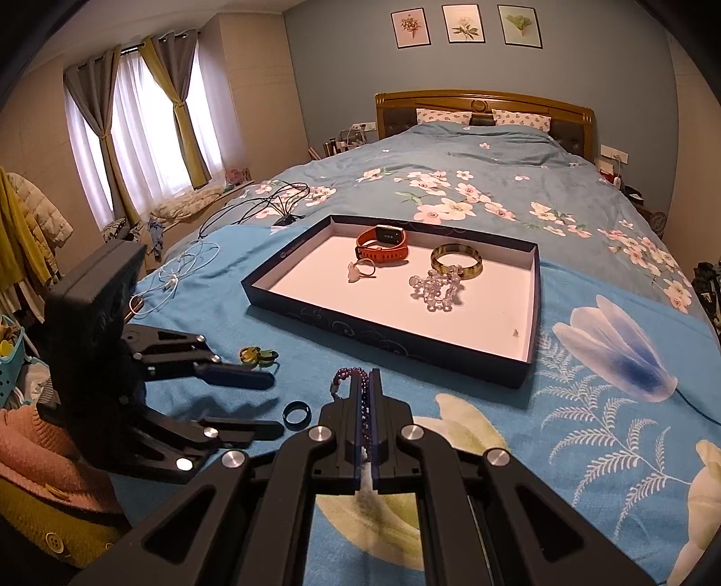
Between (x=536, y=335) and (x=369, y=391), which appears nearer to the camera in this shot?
(x=369, y=391)

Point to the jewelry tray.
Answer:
(527,354)

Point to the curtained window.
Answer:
(134,131)

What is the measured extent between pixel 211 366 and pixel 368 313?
0.503 ft

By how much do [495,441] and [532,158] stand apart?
5.341ft

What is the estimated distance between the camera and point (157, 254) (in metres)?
1.653

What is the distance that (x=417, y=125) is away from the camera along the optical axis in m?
1.707

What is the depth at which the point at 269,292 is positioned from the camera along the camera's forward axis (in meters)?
0.271

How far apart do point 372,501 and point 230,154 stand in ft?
9.570

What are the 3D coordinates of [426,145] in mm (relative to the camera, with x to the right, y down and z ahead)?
(371, -960, 1351)

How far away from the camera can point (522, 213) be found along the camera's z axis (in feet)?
2.018

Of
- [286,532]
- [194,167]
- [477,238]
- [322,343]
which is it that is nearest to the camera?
[286,532]

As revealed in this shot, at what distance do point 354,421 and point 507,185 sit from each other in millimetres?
988

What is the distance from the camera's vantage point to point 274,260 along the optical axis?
1.082 ft

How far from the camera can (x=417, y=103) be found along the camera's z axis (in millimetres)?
1734

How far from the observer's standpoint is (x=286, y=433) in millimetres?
184

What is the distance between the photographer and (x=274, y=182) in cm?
114.1

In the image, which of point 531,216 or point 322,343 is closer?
point 322,343

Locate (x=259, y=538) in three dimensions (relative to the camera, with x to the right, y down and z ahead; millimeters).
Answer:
(-21, 47, 40)
